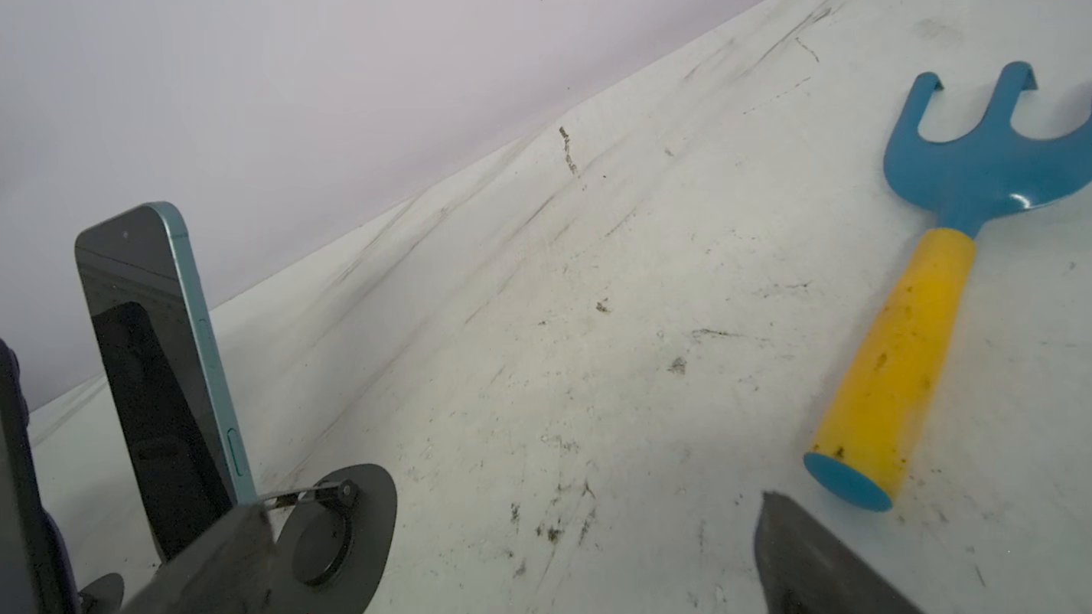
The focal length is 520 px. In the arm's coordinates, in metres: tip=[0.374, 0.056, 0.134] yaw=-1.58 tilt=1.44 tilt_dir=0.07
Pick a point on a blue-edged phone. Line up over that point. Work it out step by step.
Blue-edged phone: at (134, 252)
Spot straight below the gripper: below the image
Offset right in the image ≈ -0.144 m
Offset up in the image ≈ 0.113 m
Image right, in the arm's axes = (cos(yaw), sin(yaw)) = (cos(-1.58), sin(-1.58)) = (-0.009, -1.000)
Image up, in the arm's axes = (-sin(yaw), cos(yaw)) = (1.000, -0.009)
Move = offset right × image right + offset up × image up = -0.144 × (-0.009, -1.000) + 0.113 × (1.000, -0.009) = (0.114, 0.143) m
Target = tip + move = (0.374, 0.056) + (0.114, 0.143) = (0.488, 0.199) m
Length of the move = √(0.114² + 0.143²) = 0.183 m
Lined up before moving (within 0.02 m)? 0.183 ≥ 0.02, so no
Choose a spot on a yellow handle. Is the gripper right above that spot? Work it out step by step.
Yellow handle: at (868, 430)
Spot straight below the gripper: below the image
Offset right in the image ≈ 0.077 m
Offset up in the image ≈ 0.051 m
Image right, in the arm's axes = (cos(yaw), sin(yaw)) = (cos(-1.58), sin(-1.58)) = (-0.009, -1.000)
Image up, in the arm's axes = (-sin(yaw), cos(yaw)) = (1.000, -0.009)
Move = offset right × image right + offset up × image up = 0.077 × (-0.009, -1.000) + 0.051 × (1.000, -0.009) = (0.050, -0.077) m
Target = tip + move = (0.374, 0.056) + (0.050, -0.077) = (0.424, -0.021) m
Length of the move = √(0.050² + (-0.077)²) = 0.092 m
Lined up (within 0.02 m)? 0.092 ≥ 0.02, so no
